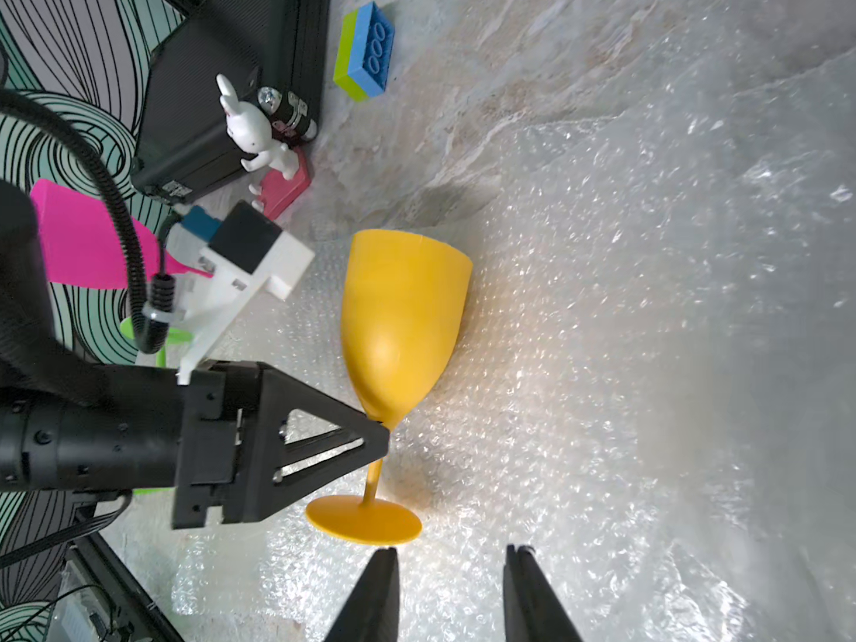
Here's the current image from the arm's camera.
[INFO] side offset the bubble wrap at (707, 410): Right 13.3 centimetres.
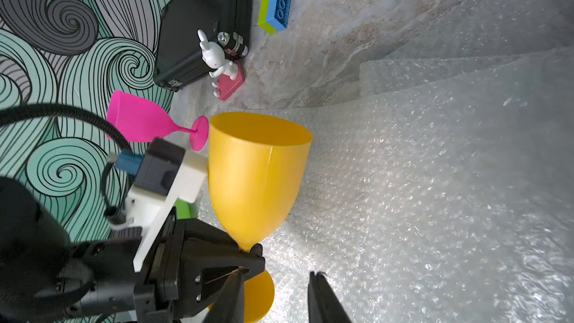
[INFO] side offset the rabbit figurine at (214, 59): Left 9.6 centimetres.
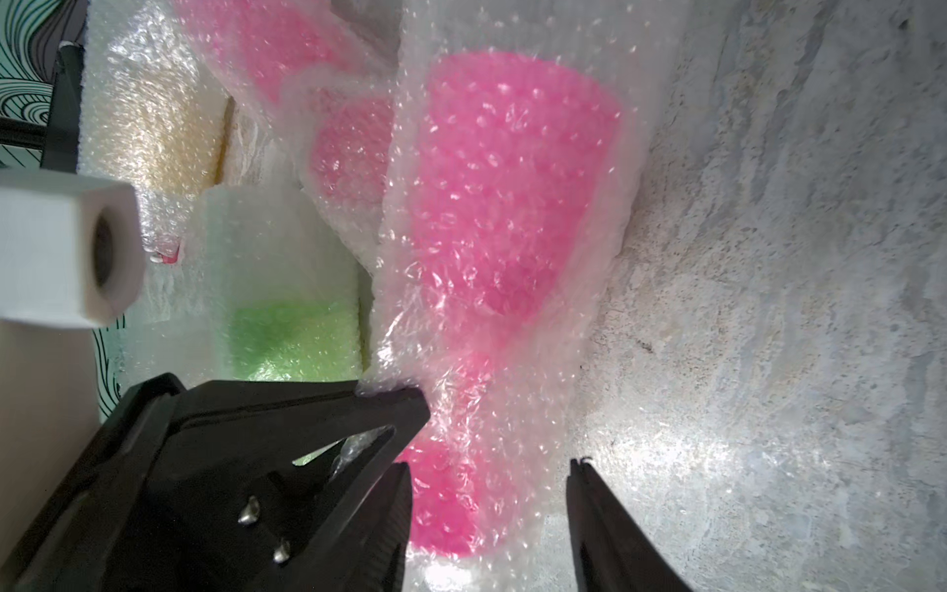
[INFO] side offset the bubble wrap sleeve at (528, 101): Right 1.3 centimetres.
